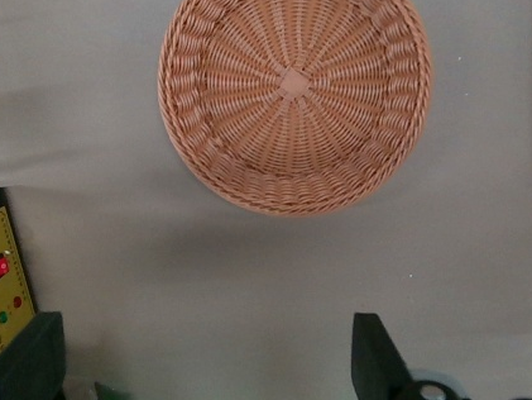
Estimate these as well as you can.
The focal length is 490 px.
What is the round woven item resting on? A plain grey surface
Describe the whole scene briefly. A round, reddish-brown woven basket sits on a plain grey surface, seen from above. Part of a yellow object with red and green spots shows at the left edge, and dark gripper fingers reach in from the bottom.
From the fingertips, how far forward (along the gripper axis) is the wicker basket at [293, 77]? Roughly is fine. about 42 cm
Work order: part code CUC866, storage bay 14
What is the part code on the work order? CUC866
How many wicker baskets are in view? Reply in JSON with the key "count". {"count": 1}
